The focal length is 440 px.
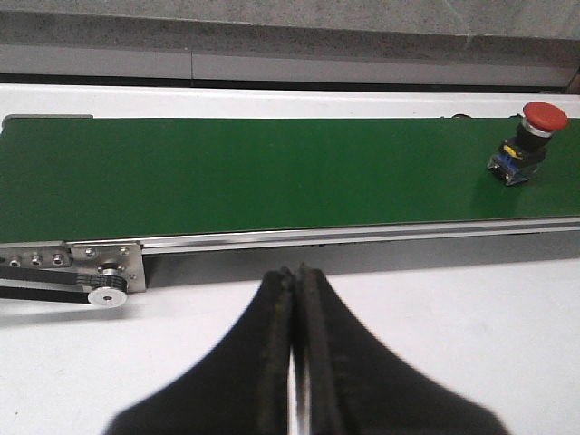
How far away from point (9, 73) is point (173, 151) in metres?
0.308

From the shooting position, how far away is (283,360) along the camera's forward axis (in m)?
0.077

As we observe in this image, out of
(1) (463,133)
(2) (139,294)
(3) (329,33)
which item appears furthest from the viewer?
(3) (329,33)

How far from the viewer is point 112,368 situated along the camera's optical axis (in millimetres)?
340

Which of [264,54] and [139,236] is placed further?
[264,54]

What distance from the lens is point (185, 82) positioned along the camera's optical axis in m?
0.607

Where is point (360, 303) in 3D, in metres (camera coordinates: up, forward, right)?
(-0.096, 0.406, 0.063)

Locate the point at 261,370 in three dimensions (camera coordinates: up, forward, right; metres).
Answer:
(-0.027, 0.070, -0.005)

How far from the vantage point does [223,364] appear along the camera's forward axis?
7.2cm

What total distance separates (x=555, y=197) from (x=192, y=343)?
356 millimetres

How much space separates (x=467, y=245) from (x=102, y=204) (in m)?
0.355

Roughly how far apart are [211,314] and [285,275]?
0.940 feet

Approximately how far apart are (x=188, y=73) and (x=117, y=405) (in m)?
0.418

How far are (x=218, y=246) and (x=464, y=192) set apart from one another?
0.762 ft

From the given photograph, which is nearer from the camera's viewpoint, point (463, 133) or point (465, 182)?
point (465, 182)

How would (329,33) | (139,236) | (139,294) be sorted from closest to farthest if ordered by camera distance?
(139,236) < (139,294) < (329,33)

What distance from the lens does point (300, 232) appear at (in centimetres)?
36.7

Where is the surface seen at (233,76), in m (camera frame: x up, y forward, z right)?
(0.165, 0.609, -0.079)

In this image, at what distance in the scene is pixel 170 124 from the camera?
0.440m

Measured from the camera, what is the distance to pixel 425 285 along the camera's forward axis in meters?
0.426

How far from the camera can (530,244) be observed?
0.477m

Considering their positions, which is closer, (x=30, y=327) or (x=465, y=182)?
(x=30, y=327)

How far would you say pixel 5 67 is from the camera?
0.555m
